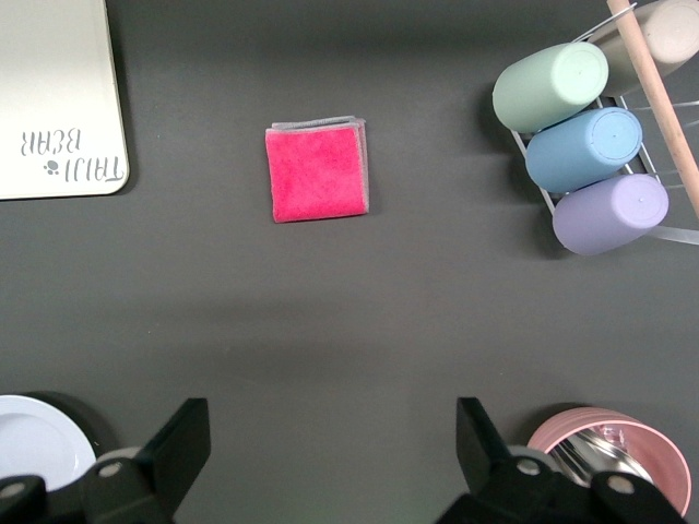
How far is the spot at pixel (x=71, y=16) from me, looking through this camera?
Along the camera's viewing axis, the spot at pixel (x=71, y=16) is 51.8 cm out.

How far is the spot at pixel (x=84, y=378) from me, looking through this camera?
Along the camera's viewing axis, the spot at pixel (x=84, y=378) is 61.2 cm out.

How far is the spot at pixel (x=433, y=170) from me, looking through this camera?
Along the camera's viewing axis, the spot at pixel (x=433, y=170) is 53.4 cm out.

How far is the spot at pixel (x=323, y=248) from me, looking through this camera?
Along the camera's viewing axis, the spot at pixel (x=323, y=248) is 55.9 cm out.

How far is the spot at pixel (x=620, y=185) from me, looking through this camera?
Along the camera's viewing axis, the spot at pixel (x=620, y=185) is 38.9 cm out.

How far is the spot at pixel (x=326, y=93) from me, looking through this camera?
Along the camera's viewing axis, the spot at pixel (x=326, y=93) is 52.3 cm out.

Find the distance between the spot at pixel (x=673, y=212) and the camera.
The distance between the camera and the spot at pixel (x=673, y=212) comes out to 52.9 cm.

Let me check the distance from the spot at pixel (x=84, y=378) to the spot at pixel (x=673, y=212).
The segment joining the spot at pixel (x=84, y=378) and the spot at pixel (x=673, y=212) has a length of 83.5 cm.

